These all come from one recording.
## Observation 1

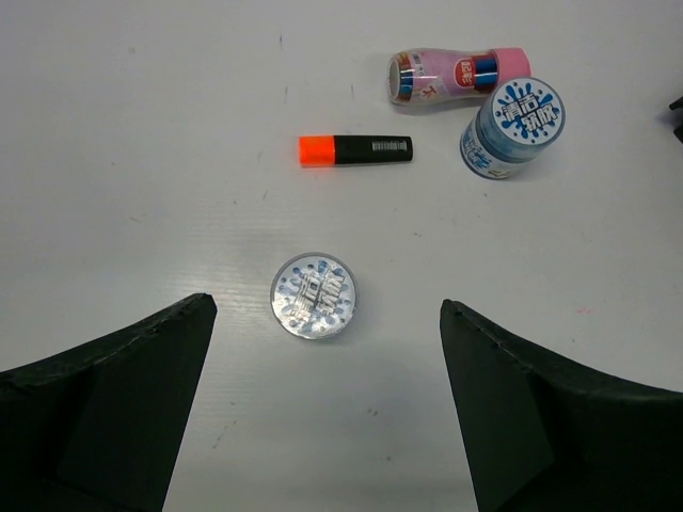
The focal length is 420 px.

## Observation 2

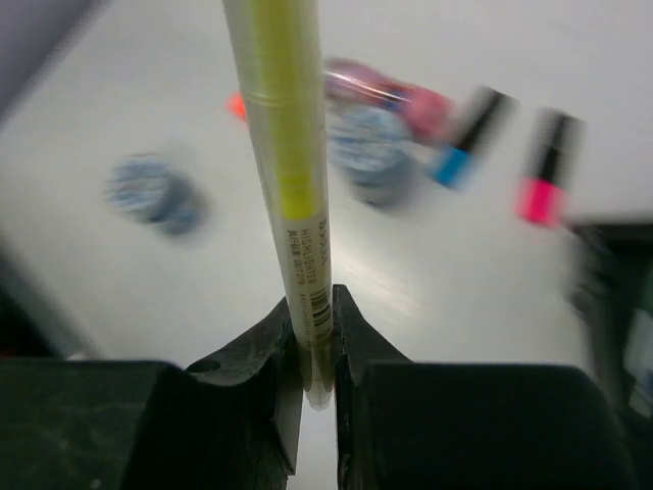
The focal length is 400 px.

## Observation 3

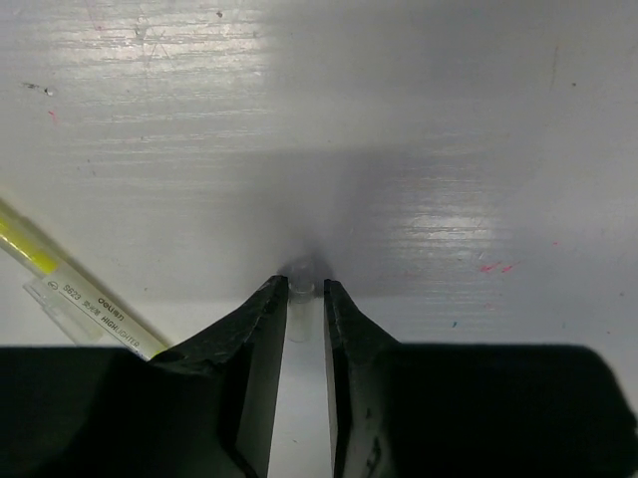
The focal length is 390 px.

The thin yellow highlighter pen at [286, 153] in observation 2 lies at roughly 2.3 in from the camera.
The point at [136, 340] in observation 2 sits 16.2 in from the camera.
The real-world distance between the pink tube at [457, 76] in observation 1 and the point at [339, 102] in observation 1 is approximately 4.3 in.
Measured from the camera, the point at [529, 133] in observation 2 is 14.5 in away.
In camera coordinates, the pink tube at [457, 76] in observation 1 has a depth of 14.5 in.
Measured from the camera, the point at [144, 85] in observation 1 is 15.4 in away.
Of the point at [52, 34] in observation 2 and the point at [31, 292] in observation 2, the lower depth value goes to the point at [31, 292] in observation 2.
